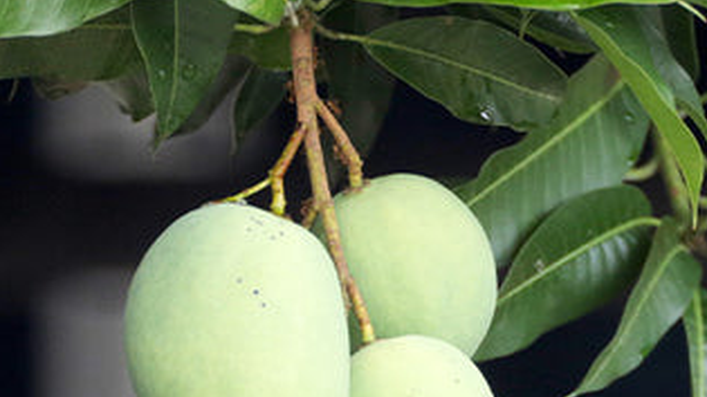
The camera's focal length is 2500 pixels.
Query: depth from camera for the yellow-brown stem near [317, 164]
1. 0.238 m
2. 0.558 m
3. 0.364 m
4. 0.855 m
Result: 4
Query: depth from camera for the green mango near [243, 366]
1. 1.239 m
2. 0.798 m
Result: 2
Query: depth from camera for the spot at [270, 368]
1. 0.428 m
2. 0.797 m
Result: 2
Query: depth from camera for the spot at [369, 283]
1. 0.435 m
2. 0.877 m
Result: 2
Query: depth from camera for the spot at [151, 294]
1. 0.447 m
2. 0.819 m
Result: 2
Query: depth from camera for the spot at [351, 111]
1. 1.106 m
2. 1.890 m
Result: 1
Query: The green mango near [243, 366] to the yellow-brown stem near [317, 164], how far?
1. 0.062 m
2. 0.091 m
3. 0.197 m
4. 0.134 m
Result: 2
